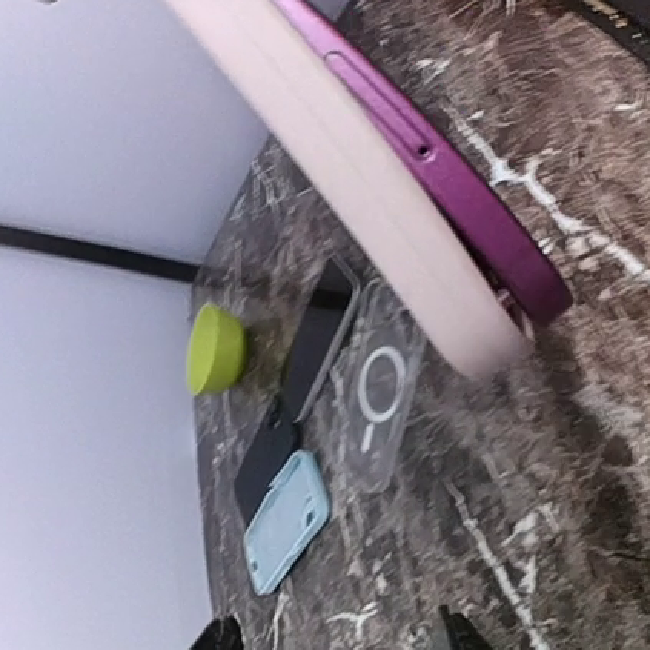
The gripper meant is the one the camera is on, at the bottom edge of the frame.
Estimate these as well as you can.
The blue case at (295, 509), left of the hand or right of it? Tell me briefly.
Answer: Left for the blue case at (295, 509).
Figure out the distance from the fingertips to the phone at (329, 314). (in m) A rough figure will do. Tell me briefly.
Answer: 0.38 metres, roughly.
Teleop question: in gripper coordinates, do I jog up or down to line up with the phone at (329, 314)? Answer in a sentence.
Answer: For pointing at the phone at (329, 314), the required vertical shift in the gripper frame is down.
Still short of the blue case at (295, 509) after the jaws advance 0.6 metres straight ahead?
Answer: no
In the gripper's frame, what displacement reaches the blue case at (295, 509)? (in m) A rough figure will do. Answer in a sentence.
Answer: It's 0.03 metres left, 0.22 metres down and 0.31 metres forward in the gripper's frame.
